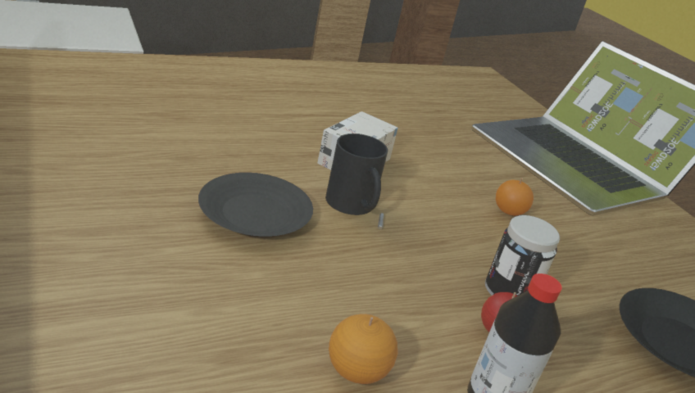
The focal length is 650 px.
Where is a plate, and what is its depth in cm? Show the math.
Position in the image: (256, 204)
Endpoints: (199, 199), (312, 209)
Size in the image = √((312 - 199)² + (209 - 199)²) = 113 px
Real size ≈ 16.4 cm
Distance from the camera = focal length × real size / size in the image = 650 × 16.4 / 113 = 94.3 cm
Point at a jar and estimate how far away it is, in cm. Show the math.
Position in the image: (522, 255)
Endpoints: (497, 249), (549, 269)
Size in the image = √((549 - 497)² + (269 - 249)²) = 56 px
Real size ≈ 7.1 cm
Distance from the camera = focal length × real size / size in the image = 650 × 7.1 / 56 = 82.4 cm
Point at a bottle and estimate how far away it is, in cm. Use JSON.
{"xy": [520, 341], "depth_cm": 65.1}
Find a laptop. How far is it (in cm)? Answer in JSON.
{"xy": [607, 134], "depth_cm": 136.6}
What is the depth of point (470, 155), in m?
1.260
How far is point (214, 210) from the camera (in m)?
0.919
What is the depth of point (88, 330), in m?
0.704
